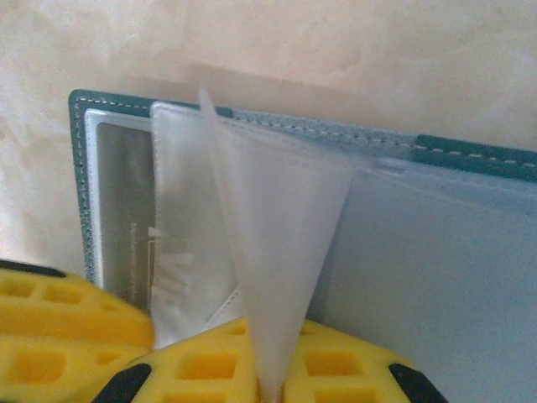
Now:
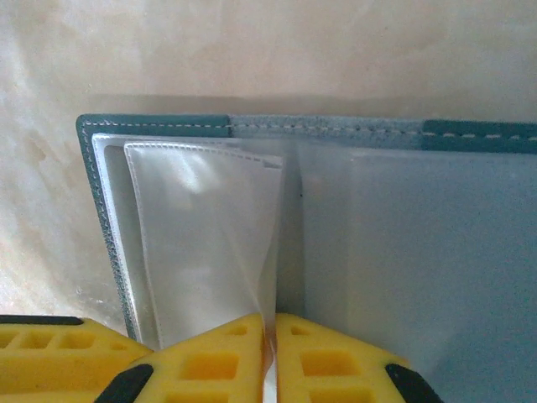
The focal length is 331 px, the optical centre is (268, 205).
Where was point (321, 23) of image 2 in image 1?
[266, 40]
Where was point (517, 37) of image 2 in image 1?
[410, 68]
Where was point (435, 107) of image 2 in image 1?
[351, 118]
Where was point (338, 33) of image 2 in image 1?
[279, 49]
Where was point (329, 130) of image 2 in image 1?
moved
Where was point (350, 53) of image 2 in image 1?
[288, 67]
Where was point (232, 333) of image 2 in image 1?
on the gripper
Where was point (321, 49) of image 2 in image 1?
[265, 61]
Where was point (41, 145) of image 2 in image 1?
[1, 125]
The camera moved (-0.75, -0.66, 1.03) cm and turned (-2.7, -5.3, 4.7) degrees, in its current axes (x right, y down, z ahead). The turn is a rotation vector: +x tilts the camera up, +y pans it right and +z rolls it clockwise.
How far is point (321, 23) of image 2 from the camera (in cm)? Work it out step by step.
In image 1: (266, 40)
Lens distortion: small
Without the rotation = (266, 40) rotated by (2.7, 5.3, -4.7) degrees = (282, 19)
Parallax in x = 282 - 321 = -39 px
Pixels from centre = 282 - 268 = 14 px
Depth = (focal length × move right - pixels from centre × move ahead) / parallax = (331 × (-0.75) - 14 × 1.03) / (-39) = (-248.25 - 14.42) / (-39) = -262.67 / (-39) = 6.7 cm
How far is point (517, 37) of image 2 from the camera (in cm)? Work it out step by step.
In image 1: (410, 68)
Lens distortion: small
Without the rotation = (410, 68) rotated by (2.7, 5.3, -4.7) degrees = (438, 29)
Parallax in x = 438 - 517 = -79 px
Pixels from centre = 438 - 268 = 170 px
Depth = (focal length × move right - pixels from centre × move ahead) / parallax = (331 × (-0.75) - 170 × 1.03) / (-79) = (-248.25 - 175.1) / (-79) = -423.35 / (-79) = 5.4 cm
